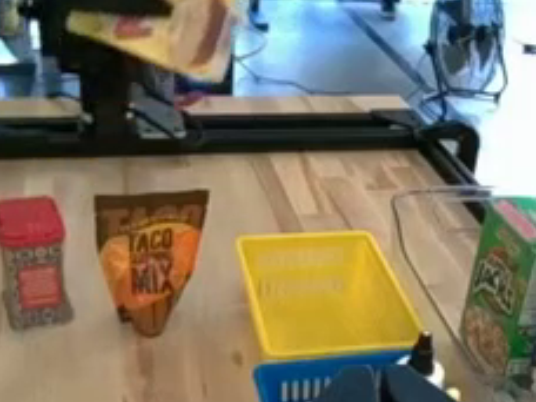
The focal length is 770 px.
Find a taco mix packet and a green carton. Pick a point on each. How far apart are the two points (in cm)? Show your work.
Taco mix packet: pixel (149, 224), depth ~ 54.6 cm
Green carton: pixel (530, 243), depth ~ 49.7 cm
Offset in the image plane ~ 25.8 cm
Depth offset = 54.6 - 49.7 = 4.9 cm
Straight-line distance = sqrt(offset in the image plane**2 + depth offset**2) = sqrt(25.8**2 + 4.9**2) = 26.3 cm
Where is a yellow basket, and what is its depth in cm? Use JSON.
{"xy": [327, 299], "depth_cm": 63.2}
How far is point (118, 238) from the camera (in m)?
0.547
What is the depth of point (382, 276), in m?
0.596
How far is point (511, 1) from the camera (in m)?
4.797
